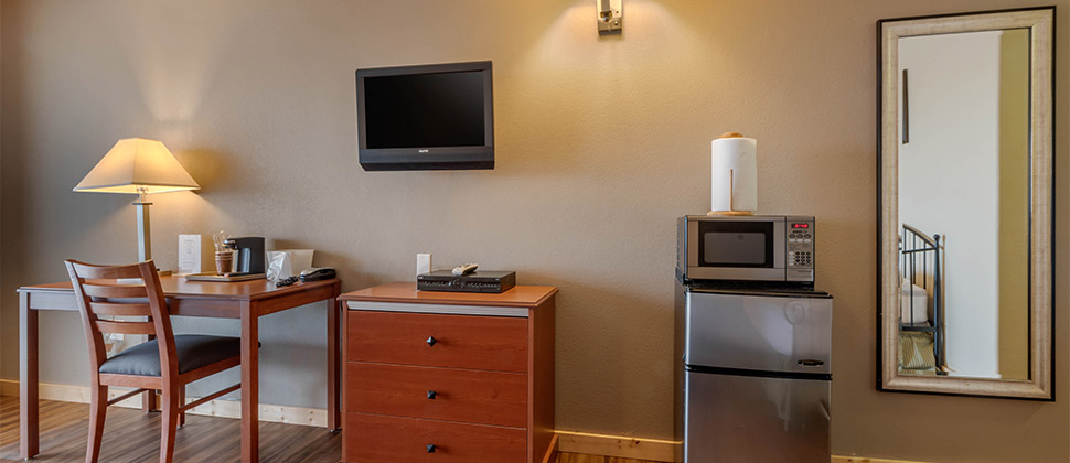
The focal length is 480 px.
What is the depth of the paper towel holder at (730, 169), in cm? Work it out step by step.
Edge pixels: (735, 132), (732, 214)
True size ≈ 32.8 cm
Size in pixels = √((735 - 732)² + (214 - 132)²) = 82 px
Depth = focal length · true size / size in pixels = 480 · 32.8 / 82 = 192.0 cm
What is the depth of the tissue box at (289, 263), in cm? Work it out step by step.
Edge pixels: (265, 265), (313, 262)
True size ≈ 24.1 cm
Size in pixels = √((313 - 265)² + (265 - 262)²) = 48 px
Depth = focal length · true size / size in pixels = 480 · 24.1 / 48 = 241.0 cm
